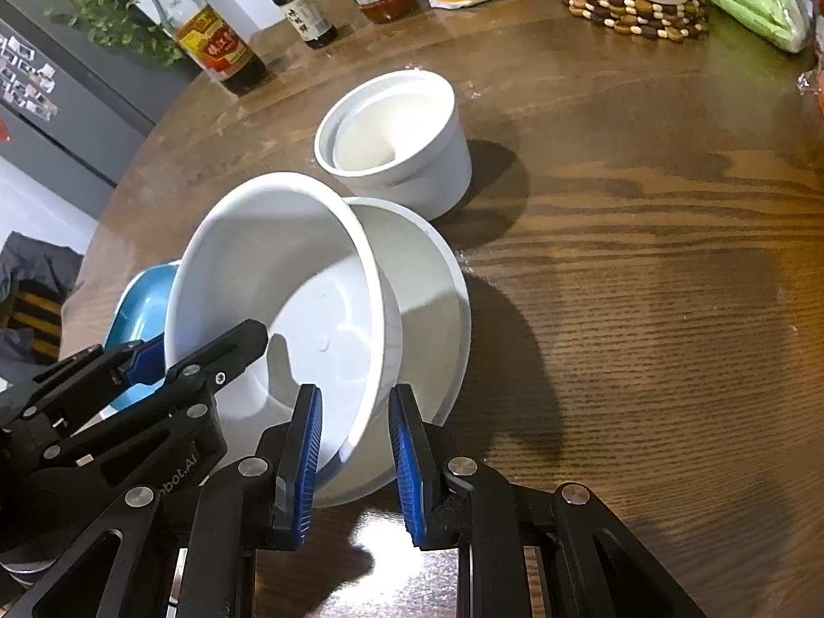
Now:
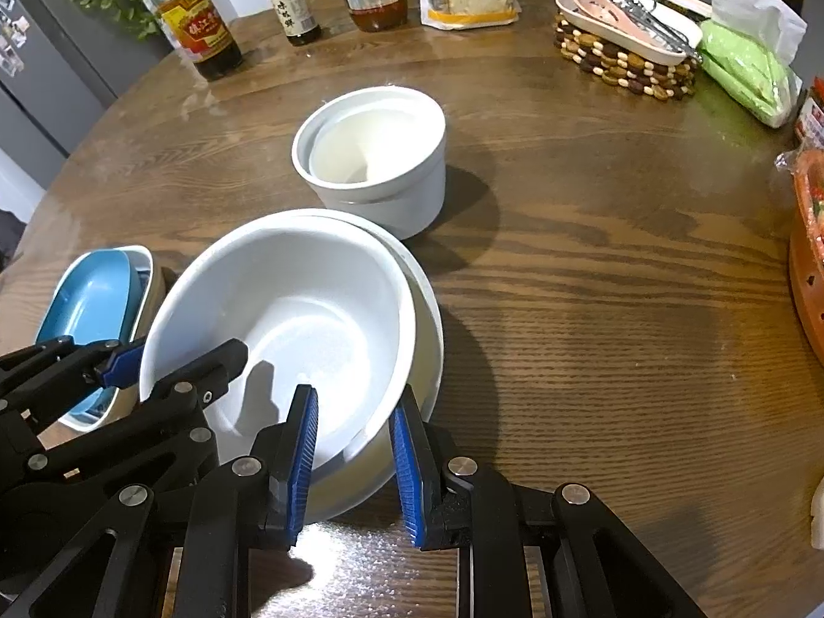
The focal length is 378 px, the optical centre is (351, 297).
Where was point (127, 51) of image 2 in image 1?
[158, 80]
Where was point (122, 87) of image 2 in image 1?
[159, 114]
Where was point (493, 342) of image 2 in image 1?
[533, 309]
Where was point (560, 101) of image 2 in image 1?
[576, 59]
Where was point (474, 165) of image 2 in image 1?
[498, 136]
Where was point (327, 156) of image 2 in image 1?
[350, 147]
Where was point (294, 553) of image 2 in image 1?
[350, 539]
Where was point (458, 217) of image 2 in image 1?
[488, 189]
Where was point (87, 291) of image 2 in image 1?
[146, 307]
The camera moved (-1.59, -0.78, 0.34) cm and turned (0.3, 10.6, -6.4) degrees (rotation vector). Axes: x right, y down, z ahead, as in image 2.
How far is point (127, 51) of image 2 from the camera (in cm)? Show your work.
Match in image 1: (158, 80)
Lens distortion: too large to triangulate
Depth by eye ≈ 98.7 cm
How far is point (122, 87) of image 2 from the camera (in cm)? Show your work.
Match in image 1: (159, 114)
Lens distortion: too large to triangulate
Depth by eye ≈ 103.5 cm
